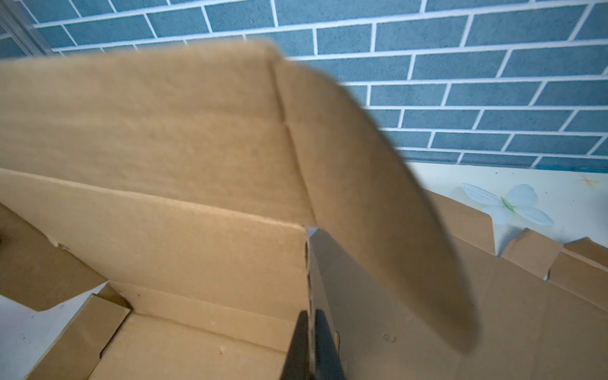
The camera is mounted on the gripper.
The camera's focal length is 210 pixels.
The scene depth at pixel column 285, row 21 is 34 centimeters.
Pixel column 493, row 126 and the paper box at column 197, row 253 are 49 centimeters apart.
The depth of the paper box at column 197, row 253 is 12 centimeters.
From the viewpoint, pixel column 539, row 333 is farther than pixel column 143, row 100 by approximately 18 centimeters.
Of the two, pixel column 493, row 126 and pixel column 505, row 334, the one nearest the camera is pixel column 505, row 334.
